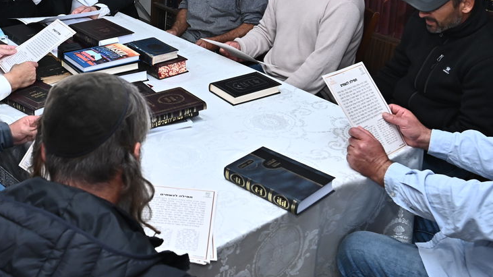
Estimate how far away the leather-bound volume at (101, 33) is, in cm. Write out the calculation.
Opposite edges: (77, 41), (129, 29)
Actual size ≈ 24.1 cm
Size in pixels = √((129 − 77)² + (41 − 29)²) = 53 px
Focal length ≈ 630 px
Depth = focal length × actual size / size in pixels = 630 × 24.1 / 53 = 286.5 cm
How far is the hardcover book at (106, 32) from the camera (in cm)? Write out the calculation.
Opposite edges: (77, 42), (129, 30)
Actual size ≈ 24.3 cm
Size in pixels = √((129 − 77)² + (42 − 30)²) = 53 px
Depth = focal length × actual size / size in pixels = 630 × 24.3 / 53 = 288.8 cm
